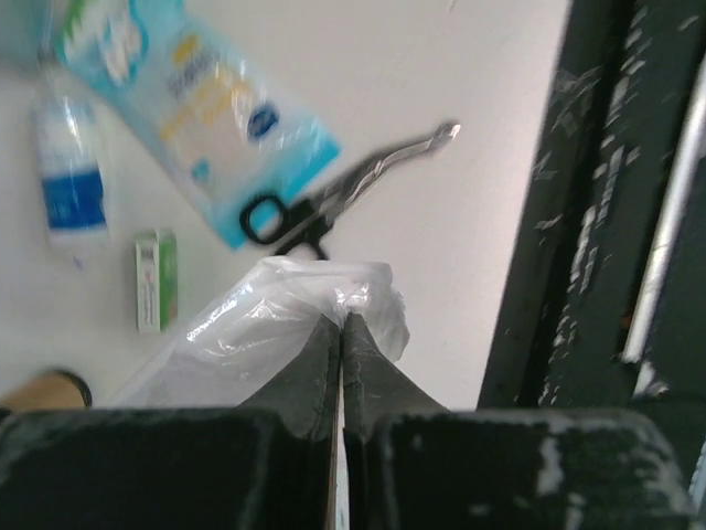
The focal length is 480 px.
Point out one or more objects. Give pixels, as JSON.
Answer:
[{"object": "thin clear plastic bag", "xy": [253, 316]}]

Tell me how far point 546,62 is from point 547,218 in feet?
0.316

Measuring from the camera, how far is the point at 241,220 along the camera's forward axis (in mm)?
299

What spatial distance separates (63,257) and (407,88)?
0.246 metres

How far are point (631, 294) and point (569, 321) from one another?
4.3 cm

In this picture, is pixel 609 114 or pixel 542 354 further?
pixel 542 354

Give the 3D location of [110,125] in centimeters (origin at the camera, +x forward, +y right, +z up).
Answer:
(29.3, -15.1, 8.7)

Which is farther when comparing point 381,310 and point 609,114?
point 609,114

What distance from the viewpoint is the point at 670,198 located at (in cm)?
30.0

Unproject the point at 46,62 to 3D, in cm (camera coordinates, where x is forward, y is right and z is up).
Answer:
(28.3, -18.5, 12.2)

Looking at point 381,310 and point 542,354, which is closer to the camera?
point 381,310

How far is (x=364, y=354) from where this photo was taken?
105 mm

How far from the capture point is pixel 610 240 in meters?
0.305

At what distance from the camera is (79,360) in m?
0.318

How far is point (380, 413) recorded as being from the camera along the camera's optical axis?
0.075m

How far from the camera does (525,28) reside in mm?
290

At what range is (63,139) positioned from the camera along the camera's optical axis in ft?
0.879

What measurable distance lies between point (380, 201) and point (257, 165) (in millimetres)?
79
